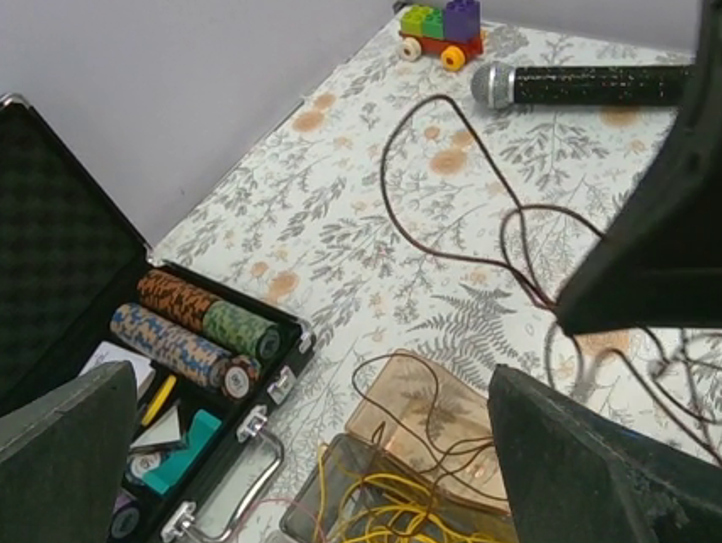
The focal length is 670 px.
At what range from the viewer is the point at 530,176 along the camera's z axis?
68.4 cm

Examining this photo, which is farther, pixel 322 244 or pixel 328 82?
pixel 328 82

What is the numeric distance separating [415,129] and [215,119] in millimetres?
234

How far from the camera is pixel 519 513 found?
12.7 centimetres

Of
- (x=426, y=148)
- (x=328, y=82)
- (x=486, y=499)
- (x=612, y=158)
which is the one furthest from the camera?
(x=328, y=82)

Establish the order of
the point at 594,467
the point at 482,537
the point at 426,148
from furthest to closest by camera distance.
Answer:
the point at 426,148 > the point at 482,537 > the point at 594,467

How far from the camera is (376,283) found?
64.2 centimetres

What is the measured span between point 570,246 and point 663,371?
146mm

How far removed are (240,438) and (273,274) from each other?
19.9cm

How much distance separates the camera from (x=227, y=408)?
0.560 m

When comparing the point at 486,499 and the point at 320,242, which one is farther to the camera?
the point at 320,242

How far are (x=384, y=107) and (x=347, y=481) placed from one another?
1.590 ft

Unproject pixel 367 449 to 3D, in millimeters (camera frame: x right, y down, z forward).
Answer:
(5, 126, 466)

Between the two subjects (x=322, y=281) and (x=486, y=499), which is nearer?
(x=486, y=499)

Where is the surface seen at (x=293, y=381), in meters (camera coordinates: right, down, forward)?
(-0.059, 0.095, 0.569)

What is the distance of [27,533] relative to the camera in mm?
91

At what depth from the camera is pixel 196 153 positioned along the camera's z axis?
77.7 centimetres

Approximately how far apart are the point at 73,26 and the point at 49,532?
622 mm

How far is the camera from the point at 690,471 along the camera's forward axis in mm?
89

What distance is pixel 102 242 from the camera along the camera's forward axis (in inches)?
25.50

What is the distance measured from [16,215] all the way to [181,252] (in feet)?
0.621

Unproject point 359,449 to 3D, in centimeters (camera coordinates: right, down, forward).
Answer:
(-0.1, 12.7, 47.0)

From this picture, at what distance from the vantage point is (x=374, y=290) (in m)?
0.637
